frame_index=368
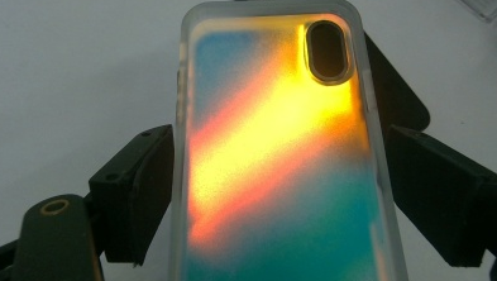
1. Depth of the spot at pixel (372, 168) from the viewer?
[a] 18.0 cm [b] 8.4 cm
[b] 8.4 cm
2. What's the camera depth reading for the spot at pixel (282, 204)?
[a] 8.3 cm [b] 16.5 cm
[a] 8.3 cm
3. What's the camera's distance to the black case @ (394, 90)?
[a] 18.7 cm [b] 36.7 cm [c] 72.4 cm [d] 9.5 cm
[a] 18.7 cm
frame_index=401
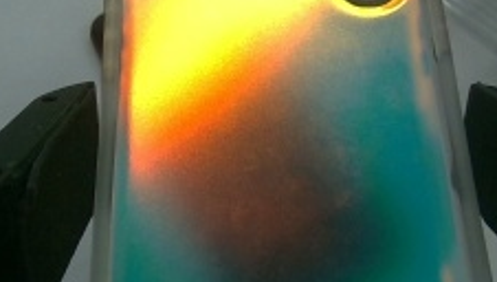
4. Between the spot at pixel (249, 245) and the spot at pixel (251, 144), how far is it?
1.8 cm
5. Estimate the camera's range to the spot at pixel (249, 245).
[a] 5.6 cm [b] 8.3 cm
[b] 8.3 cm
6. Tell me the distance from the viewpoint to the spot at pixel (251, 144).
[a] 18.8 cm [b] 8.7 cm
[b] 8.7 cm
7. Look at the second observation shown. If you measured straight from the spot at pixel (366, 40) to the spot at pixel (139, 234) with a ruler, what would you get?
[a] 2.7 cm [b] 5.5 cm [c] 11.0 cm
[b] 5.5 cm
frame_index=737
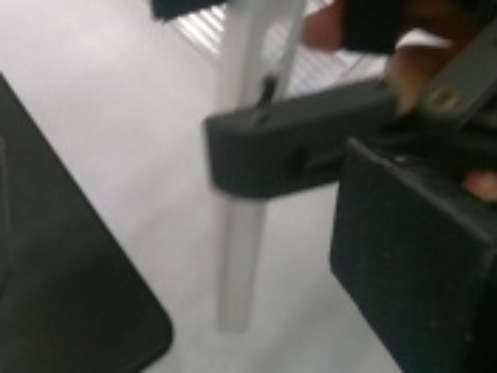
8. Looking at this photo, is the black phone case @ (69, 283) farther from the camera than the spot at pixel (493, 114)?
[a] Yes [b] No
[a] Yes
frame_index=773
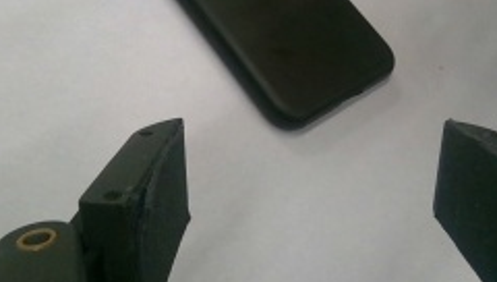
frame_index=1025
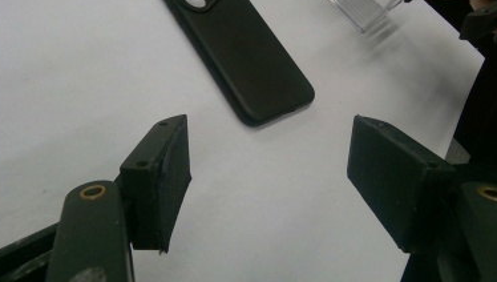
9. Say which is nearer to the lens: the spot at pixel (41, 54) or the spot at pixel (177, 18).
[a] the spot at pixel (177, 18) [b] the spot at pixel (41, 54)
[b] the spot at pixel (41, 54)
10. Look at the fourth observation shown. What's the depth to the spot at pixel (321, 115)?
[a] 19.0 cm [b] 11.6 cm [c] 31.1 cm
[a] 19.0 cm
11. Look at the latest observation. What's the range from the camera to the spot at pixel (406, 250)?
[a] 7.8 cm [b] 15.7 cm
[a] 7.8 cm
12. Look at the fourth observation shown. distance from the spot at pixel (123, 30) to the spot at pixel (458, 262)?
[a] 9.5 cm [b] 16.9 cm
[b] 16.9 cm
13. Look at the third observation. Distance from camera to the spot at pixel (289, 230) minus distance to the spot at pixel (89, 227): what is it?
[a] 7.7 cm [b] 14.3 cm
[a] 7.7 cm
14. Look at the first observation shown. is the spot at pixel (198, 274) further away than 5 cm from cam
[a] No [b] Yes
[b] Yes
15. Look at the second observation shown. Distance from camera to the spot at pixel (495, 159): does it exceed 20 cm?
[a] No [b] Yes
[a] No
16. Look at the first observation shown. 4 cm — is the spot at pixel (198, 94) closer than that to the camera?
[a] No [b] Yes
[a] No
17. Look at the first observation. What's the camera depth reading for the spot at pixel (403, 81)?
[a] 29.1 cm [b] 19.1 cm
[b] 19.1 cm
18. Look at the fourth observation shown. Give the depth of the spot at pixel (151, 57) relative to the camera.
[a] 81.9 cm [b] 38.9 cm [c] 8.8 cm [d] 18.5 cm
[d] 18.5 cm
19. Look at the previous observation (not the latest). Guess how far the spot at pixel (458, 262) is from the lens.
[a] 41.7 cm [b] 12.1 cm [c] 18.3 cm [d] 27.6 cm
[c] 18.3 cm
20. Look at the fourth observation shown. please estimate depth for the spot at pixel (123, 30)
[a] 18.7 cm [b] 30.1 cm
[a] 18.7 cm
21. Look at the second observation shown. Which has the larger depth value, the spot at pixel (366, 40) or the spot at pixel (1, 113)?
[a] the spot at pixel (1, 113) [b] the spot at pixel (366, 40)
[a] the spot at pixel (1, 113)
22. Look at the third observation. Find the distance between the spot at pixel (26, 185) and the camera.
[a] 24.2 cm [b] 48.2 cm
[a] 24.2 cm
